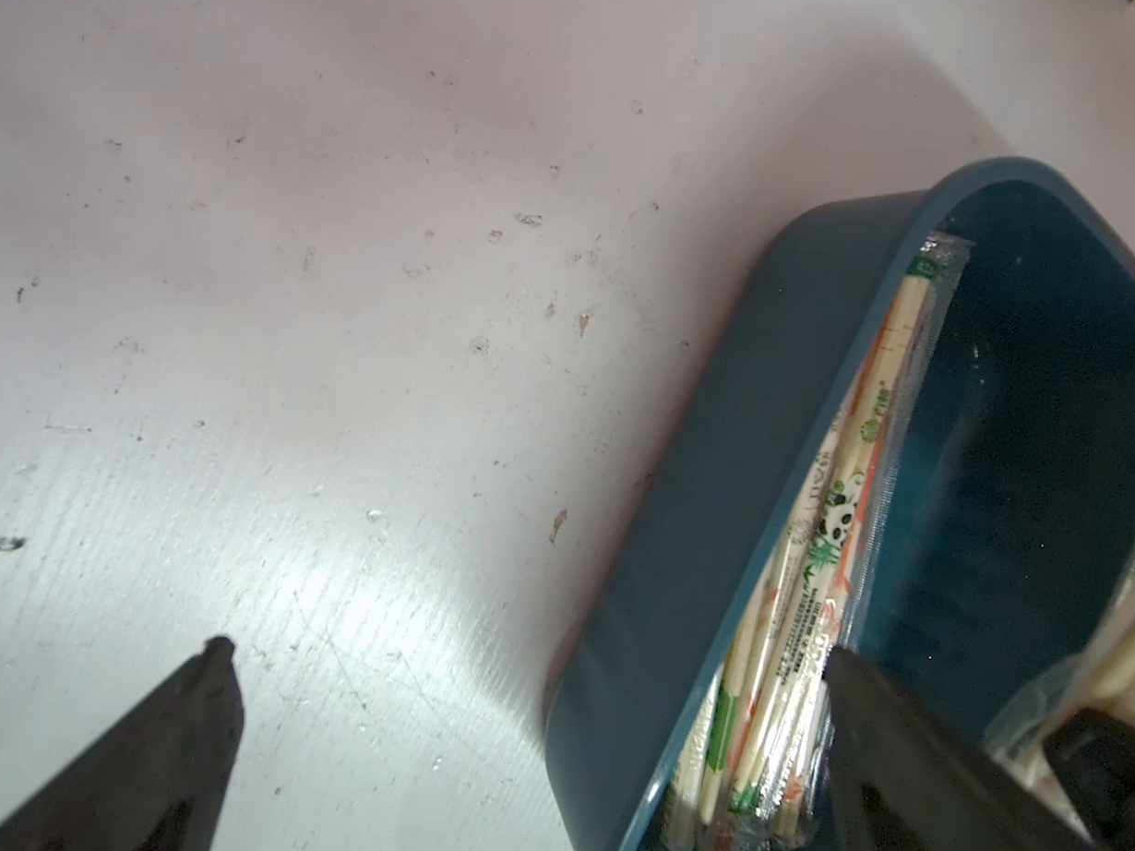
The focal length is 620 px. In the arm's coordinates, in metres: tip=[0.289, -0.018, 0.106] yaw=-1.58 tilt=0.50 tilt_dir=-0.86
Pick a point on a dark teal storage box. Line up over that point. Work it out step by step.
Dark teal storage box: pixel (1046, 422)
Where the gripper would land: (401, 480)
Gap right in the image: about 0.262 m
Gap up in the image: about -0.004 m
Image right, in the arm's axes = (cos(yaw), sin(yaw)) = (cos(-1.58), sin(-1.58)) = (-0.009, -1.000)
Image up, in the arm's axes = (-sin(yaw), cos(yaw)) = (1.000, -0.009)
Move = gap right * image right + gap up * image up = 0.262 * (-0.009, -1.000) + (-0.004) * (1.000, -0.009) = (-0.006, -0.262) m
New position = tip + move = (0.289, -0.018) + (-0.006, -0.262) = (0.283, -0.280) m
Length of the move = sqrt((-0.006)^2 + (-0.262)^2) = 0.262 m
Lined up to begin with (within 0.02 m)? 0.262 >= 0.02, so no
